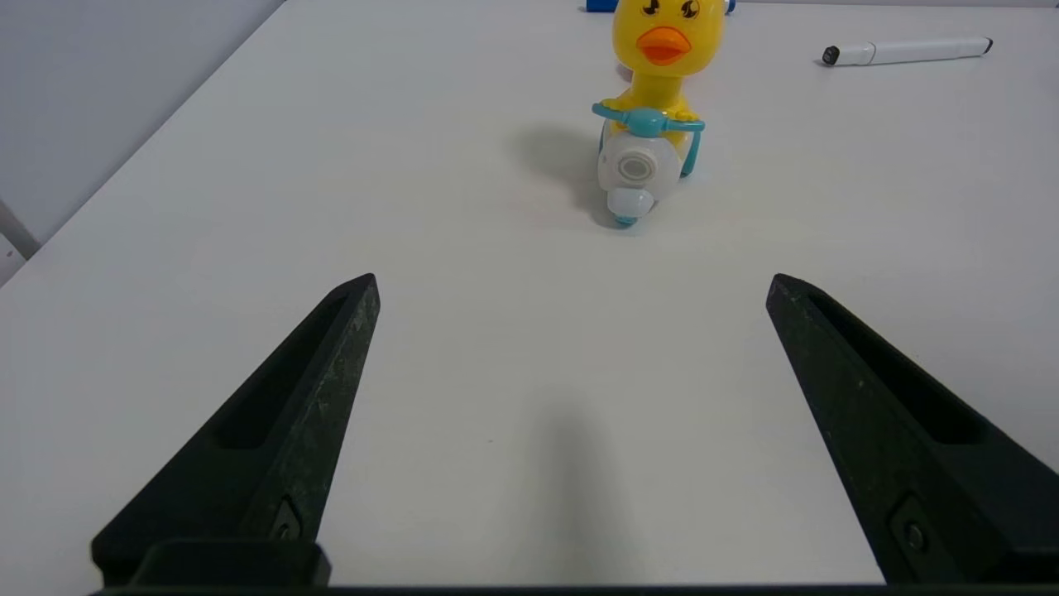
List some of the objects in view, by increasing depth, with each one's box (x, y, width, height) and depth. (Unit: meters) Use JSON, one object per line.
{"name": "yellow duck toy", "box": [601, 0, 127, 122], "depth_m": 0.230}
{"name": "white marker pen", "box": [822, 37, 171, 28], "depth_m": 0.431}

